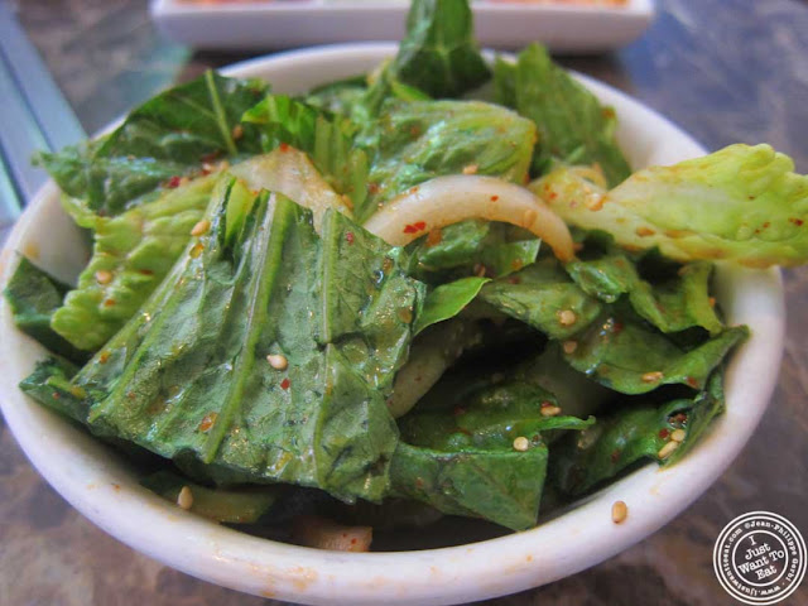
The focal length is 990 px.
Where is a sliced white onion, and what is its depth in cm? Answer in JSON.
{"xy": [470, 205], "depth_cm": 15.9}
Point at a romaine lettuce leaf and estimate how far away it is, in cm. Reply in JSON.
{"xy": [249, 321], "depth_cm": 14.3}
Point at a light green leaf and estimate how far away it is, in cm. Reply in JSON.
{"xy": [129, 263], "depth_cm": 16.0}
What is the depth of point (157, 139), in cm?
17.7
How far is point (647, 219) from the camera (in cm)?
16.2
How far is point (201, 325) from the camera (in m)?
0.144
